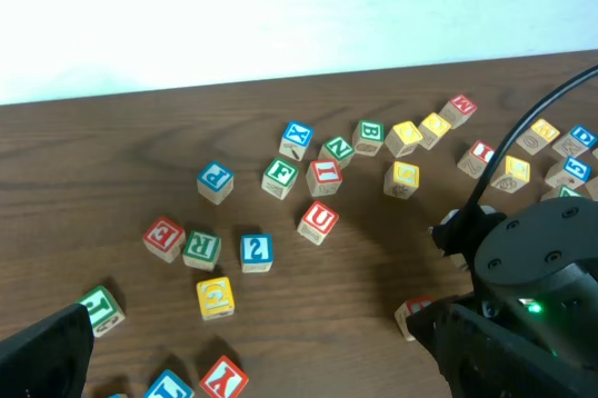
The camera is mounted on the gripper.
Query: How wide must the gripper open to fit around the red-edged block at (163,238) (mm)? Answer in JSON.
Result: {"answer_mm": 36}
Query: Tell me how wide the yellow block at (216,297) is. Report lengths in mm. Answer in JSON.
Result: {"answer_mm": 30}
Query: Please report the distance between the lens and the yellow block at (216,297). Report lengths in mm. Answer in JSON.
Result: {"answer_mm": 329}
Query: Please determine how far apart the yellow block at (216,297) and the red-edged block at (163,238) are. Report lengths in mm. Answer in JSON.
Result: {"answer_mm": 77}
